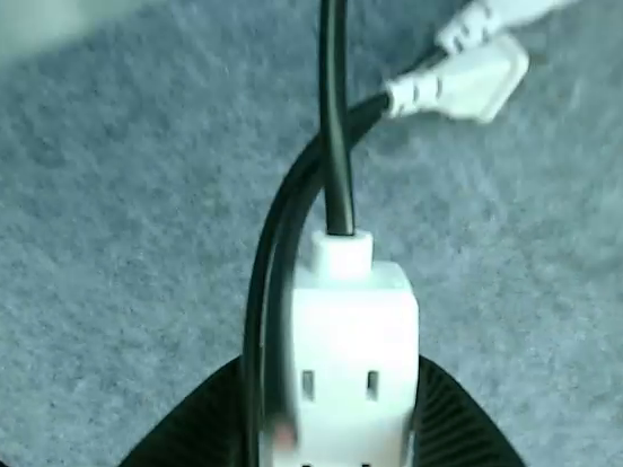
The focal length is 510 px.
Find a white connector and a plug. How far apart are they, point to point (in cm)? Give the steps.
White connector: pixel (468, 85), depth ≈ 14.2 cm
Plug: pixel (481, 19), depth ≈ 14.6 cm
Difference across the image ≈ 2.1 cm
Depth difference = 14.6 − 14.2 = 0.4 cm
Distance = √(difference across the image² + depth difference²) = √(2.1² + 0.4²) = 2.1 cm
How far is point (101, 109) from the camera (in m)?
0.166
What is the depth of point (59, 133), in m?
0.170
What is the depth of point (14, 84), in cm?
16.3
